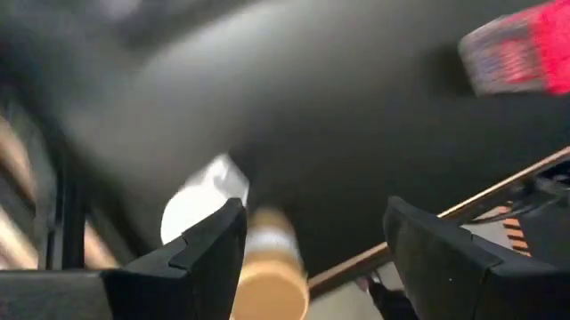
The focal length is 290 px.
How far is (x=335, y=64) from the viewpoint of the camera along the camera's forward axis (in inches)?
10.56

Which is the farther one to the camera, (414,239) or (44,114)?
(44,114)

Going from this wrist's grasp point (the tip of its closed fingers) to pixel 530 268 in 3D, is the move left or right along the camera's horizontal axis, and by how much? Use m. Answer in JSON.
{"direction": "right", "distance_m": 0.039}

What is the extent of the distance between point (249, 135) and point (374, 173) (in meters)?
0.133

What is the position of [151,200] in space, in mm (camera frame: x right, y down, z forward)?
(-135, 37, 285)

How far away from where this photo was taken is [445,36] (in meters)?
0.270

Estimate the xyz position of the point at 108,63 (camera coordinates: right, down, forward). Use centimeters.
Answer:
(-15.8, -8.8, 25.2)

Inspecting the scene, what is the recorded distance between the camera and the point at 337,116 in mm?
280

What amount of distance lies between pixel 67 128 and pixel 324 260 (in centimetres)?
28.6

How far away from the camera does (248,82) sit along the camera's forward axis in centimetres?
26.6

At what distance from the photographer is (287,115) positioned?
0.905 ft

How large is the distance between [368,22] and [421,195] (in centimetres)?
18.4

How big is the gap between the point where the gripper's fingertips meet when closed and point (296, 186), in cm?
18.5

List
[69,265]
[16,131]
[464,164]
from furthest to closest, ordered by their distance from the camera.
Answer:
[464,164], [16,131], [69,265]

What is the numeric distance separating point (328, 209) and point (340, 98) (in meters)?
0.114

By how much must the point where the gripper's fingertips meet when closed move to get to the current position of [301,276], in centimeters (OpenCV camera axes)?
(0.0, 6.2, 9.6)

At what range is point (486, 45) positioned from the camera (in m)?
0.265

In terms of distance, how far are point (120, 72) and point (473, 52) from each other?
0.328 m

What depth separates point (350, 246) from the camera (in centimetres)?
31.7

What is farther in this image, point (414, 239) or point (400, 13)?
point (400, 13)

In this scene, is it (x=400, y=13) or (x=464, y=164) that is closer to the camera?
(x=400, y=13)

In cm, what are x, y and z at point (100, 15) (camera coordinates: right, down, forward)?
(-15.9, -12.6, 24.3)

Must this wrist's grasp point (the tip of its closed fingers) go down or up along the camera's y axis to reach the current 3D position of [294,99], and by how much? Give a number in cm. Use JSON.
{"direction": "up", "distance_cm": 7.9}

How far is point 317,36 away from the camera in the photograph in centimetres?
26.1

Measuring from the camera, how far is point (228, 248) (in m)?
0.079

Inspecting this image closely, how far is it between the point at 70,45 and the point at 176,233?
0.647 feet

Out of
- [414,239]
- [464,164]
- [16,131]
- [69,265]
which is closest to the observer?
[414,239]
